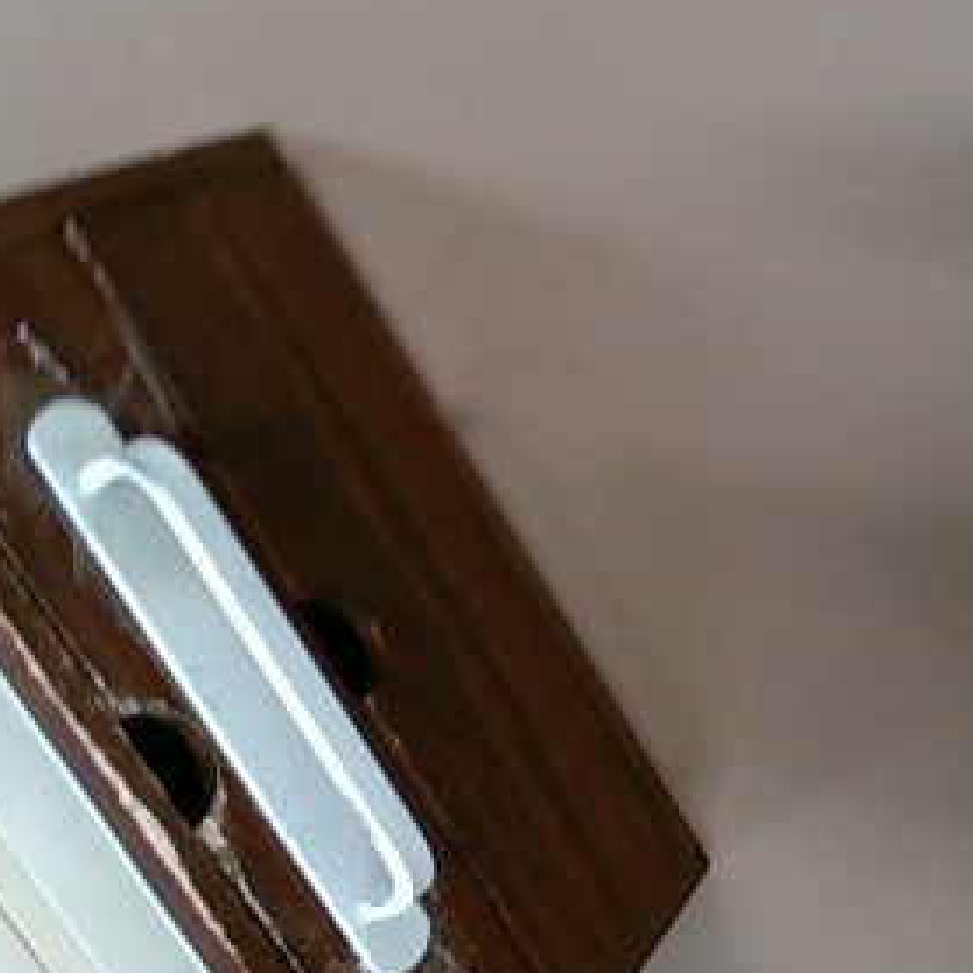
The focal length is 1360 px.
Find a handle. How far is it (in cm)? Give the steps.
Pixel: (138, 505)
Endpoints: (65, 401), (428, 937)
Size in pixels = sqrt((428 - 65)^2 + (937 - 401)^2) = 647 px
Actual size ≈ 20.6 cm
Distance from the camera = focal length * actual size / size in pixels = 1360 * 20.6 / 647 = 43.3 cm
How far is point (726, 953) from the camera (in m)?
0.62
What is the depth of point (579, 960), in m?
0.51
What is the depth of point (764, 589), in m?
0.51
